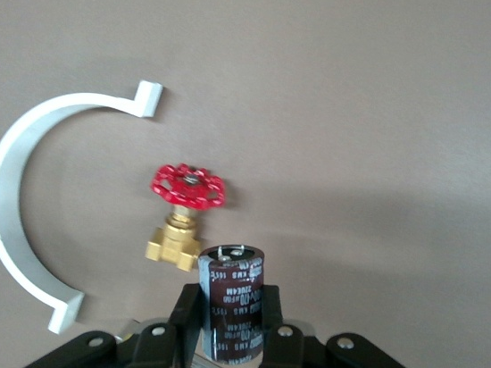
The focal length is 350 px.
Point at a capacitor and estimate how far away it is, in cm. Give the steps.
Pixel: (231, 300)
Endpoints: (231, 245), (231, 363)
Size in pixels = 363 − 245 = 118 px
True size ≈ 5.1 cm
Distance = focal length × true size / size in pixels = 350 × 5.1 / 118 = 15.1 cm
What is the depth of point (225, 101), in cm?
26.2
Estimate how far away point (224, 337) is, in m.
0.147
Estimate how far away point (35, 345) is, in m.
0.282
